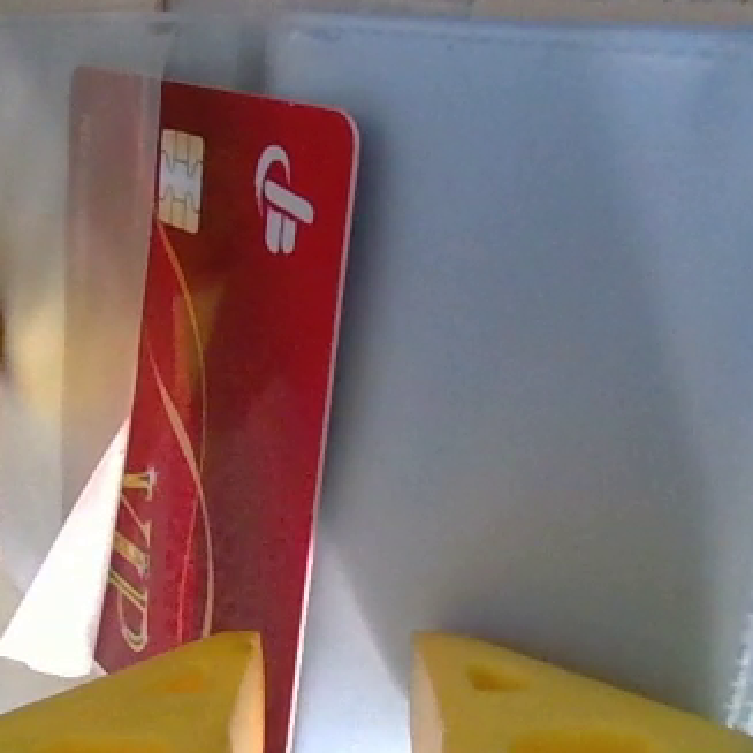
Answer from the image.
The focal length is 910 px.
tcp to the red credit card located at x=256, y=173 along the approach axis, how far 2.4 cm.
